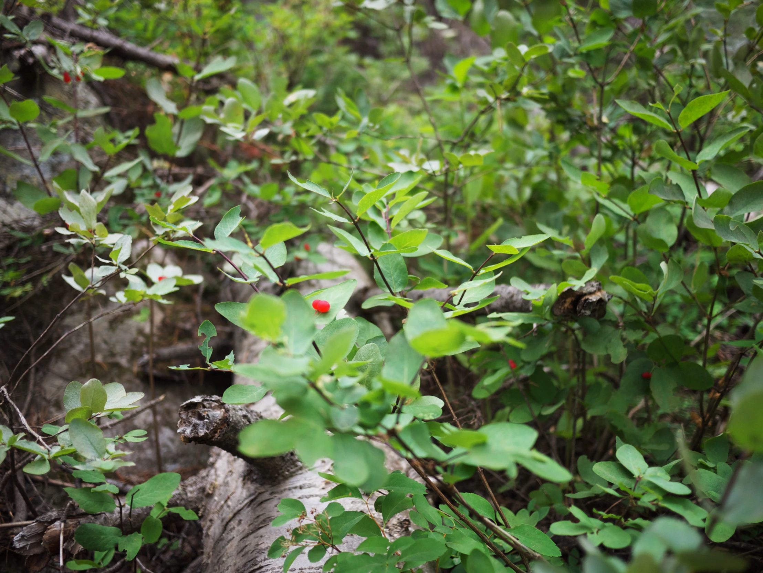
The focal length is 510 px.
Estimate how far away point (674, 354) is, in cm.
30.6
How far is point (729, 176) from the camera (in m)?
0.296
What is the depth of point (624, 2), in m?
0.376
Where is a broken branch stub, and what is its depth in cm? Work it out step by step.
Pixel: (227, 431)
Edge pixels: (181, 405), (294, 474)
Size in pixels = √((294 - 181)² + (474 - 405)²) = 132 px
True size ≈ 7.1 cm
Depth = focal length · true size / size in pixels = 510 · 7.1 / 132 = 27.4 cm
